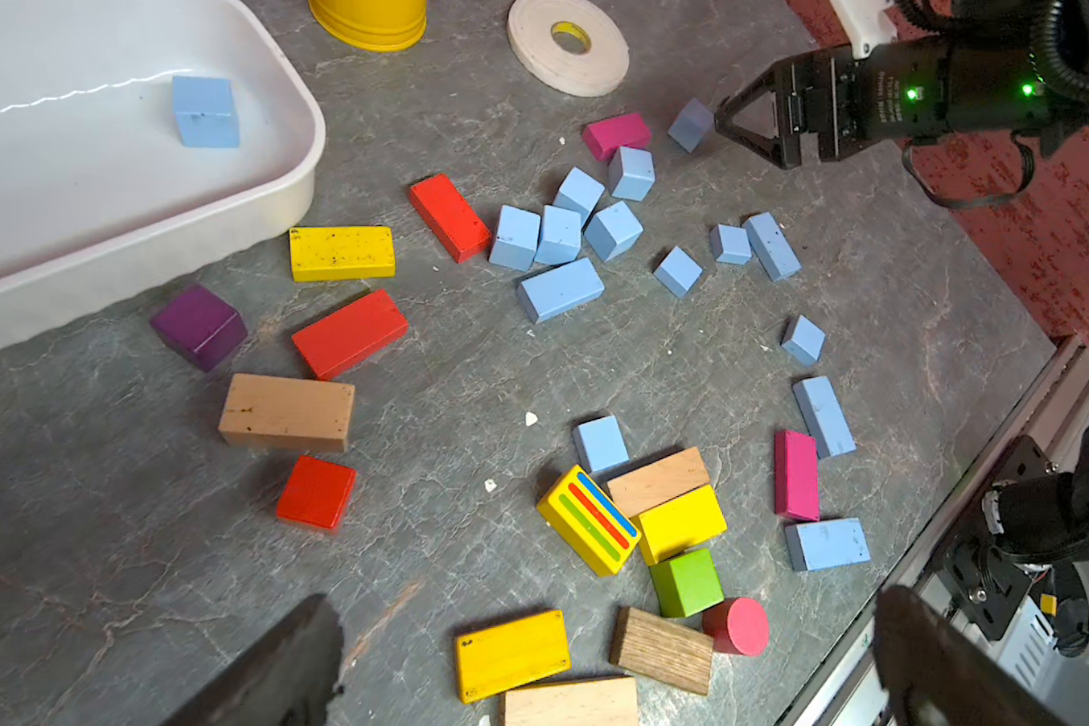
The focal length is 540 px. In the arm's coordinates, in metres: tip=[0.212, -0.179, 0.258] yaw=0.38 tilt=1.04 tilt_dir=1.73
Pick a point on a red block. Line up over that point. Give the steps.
Red block: at (337, 342)
Where the gripper would land: (447, 636)
Gap right in the image ≈ -0.088 m
Gap up in the image ≈ 0.143 m
Image right, in the arm's axes = (cos(yaw), sin(yaw)) = (cos(0.38), sin(0.38)) = (0.929, 0.371)
Image up, in the arm's axes = (-sin(yaw), cos(yaw)) = (-0.371, 0.929)
Move = gap right × image right + gap up × image up = -0.088 × (0.929, 0.371) + 0.143 × (-0.371, 0.929) = (-0.135, 0.100) m
Target = tip + move = (0.212, -0.179) + (-0.135, 0.100) = (0.077, -0.079) m
Length of the move = √((-0.135)² + 0.100²) = 0.168 m
Lined up before moving (within 0.02 m)? 0.168 ≥ 0.02, so no
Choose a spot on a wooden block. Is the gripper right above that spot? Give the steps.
Wooden block: at (278, 412)
Where the gripper would land: (447, 636)
Gap right in the image ≈ -0.105 m
Gap up in the image ≈ 0.096 m
Image right, in the arm's axes = (cos(yaw), sin(yaw)) = (cos(0.38), sin(0.38)) = (0.929, 0.371)
Image up, in the arm's axes = (-sin(yaw), cos(yaw)) = (-0.371, 0.929)
Move = gap right × image right + gap up × image up = -0.105 × (0.929, 0.371) + 0.096 × (-0.371, 0.929) = (-0.133, 0.050) m
Target = tip + move = (0.212, -0.179) + (-0.133, 0.050) = (0.079, -0.129) m
Length of the move = √((-0.133)² + 0.050²) = 0.142 m
Lined up (within 0.02 m)? 0.142 ≥ 0.02, so no
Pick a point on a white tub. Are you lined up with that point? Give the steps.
White tub: at (31, 201)
Where the gripper would land: (447, 636)
Gap right in the image ≈ -0.261 m
Gap up in the image ≈ 0.200 m
Image right, in the arm's axes = (cos(yaw), sin(yaw)) = (cos(0.38), sin(0.38)) = (0.929, 0.371)
Image up, in the arm's axes = (-sin(yaw), cos(yaw)) = (-0.371, 0.929)
Move = gap right × image right + gap up × image up = -0.261 × (0.929, 0.371) + 0.200 × (-0.371, 0.929) = (-0.317, 0.089) m
Target = tip + move = (0.212, -0.179) + (-0.317, 0.089) = (-0.105, -0.090) m
Length of the move = √((-0.317)² + 0.089²) = 0.329 m
Lined up (within 0.02 m)? 0.329 ≥ 0.02, so no
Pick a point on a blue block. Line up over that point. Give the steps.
Blue block: at (203, 97)
Where the gripper would land: (447, 636)
Gap right in the image ≈ -0.195 m
Gap up in the image ≈ 0.275 m
Image right, in the arm's axes = (cos(yaw), sin(yaw)) = (cos(0.38), sin(0.38)) = (0.929, 0.371)
Image up, in the arm's axes = (-sin(yaw), cos(yaw)) = (-0.371, 0.929)
Move = gap right × image right + gap up × image up = -0.195 × (0.929, 0.371) + 0.275 × (-0.371, 0.929) = (-0.283, 0.183) m
Target = tip + move = (0.212, -0.179) + (-0.283, 0.183) = (-0.071, 0.004) m
Length of the move = √((-0.283)² + 0.183²) = 0.337 m
Lined up before moving (within 0.02 m)? 0.337 ≥ 0.02, so no
